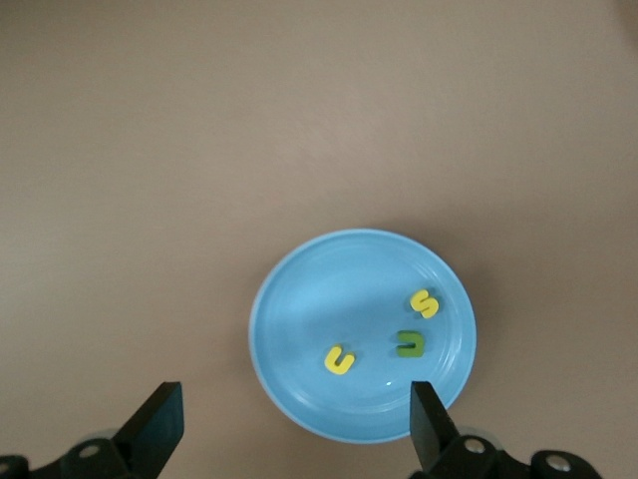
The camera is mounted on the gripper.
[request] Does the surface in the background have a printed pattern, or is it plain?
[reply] Plain, with no printed pattern.
[request] Say which is more distant from the camera: the point at column 93, row 448 or the blue plate at column 339, row 289.
[reply] The blue plate at column 339, row 289.
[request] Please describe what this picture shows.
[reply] A round blue plate holding two yellow letter-like shapes and one green one rests on a plain beige surface, with two black gripper fingers visible at the bottom edge.
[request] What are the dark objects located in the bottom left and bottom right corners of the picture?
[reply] They are the black fingers of a gripper.
